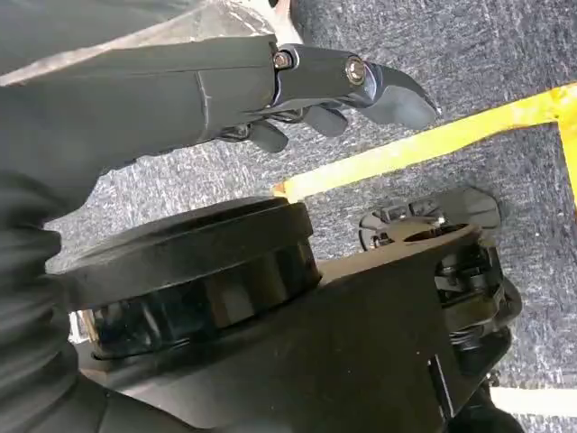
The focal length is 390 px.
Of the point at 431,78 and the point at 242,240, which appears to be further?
the point at 431,78

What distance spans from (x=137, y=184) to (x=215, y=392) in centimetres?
97.0

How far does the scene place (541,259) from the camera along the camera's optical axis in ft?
1.708

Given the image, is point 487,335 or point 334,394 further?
point 487,335

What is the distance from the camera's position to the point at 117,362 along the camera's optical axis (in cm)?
14.0

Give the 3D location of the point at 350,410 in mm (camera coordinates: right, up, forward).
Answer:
(24, -76, 148)

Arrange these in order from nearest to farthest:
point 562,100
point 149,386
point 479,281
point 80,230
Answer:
point 149,386 → point 479,281 → point 562,100 → point 80,230

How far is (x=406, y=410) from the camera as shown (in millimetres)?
164

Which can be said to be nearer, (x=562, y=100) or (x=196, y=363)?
(x=196, y=363)

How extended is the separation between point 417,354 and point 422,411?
2.5 cm

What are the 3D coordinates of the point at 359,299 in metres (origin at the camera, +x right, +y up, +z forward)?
(0.030, -0.035, 0.160)

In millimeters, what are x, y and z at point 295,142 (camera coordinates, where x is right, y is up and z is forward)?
(15, 139, 727)

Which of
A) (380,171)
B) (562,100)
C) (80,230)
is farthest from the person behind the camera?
(80,230)

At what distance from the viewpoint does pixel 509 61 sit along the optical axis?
0.502m

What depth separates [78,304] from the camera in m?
0.141

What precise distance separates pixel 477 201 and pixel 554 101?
165mm

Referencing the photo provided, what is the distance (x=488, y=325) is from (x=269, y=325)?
138 mm

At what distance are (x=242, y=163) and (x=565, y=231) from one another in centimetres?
58.4

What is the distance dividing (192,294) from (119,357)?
3.7cm

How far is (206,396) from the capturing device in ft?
0.415

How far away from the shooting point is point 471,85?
1.755 feet

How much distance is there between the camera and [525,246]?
1.739 feet

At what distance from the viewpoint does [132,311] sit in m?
0.137
